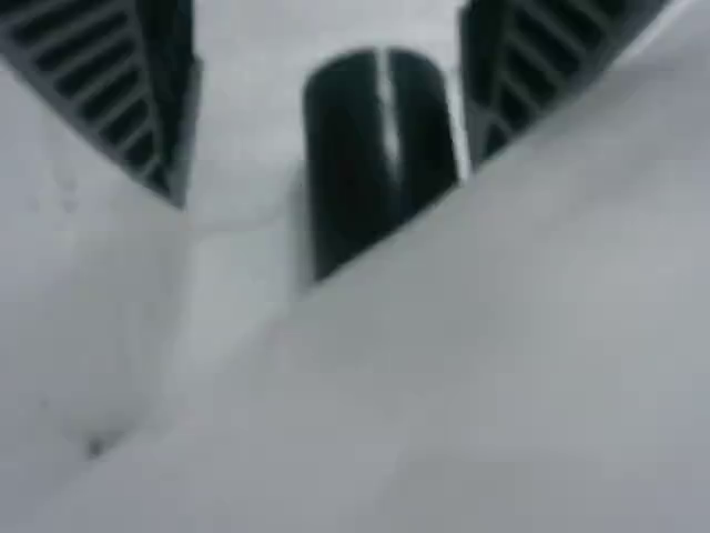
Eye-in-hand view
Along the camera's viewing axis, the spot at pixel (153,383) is 160 mm out.
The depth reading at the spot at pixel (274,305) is 145 mm.
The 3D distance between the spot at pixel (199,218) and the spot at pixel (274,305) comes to 32 mm.
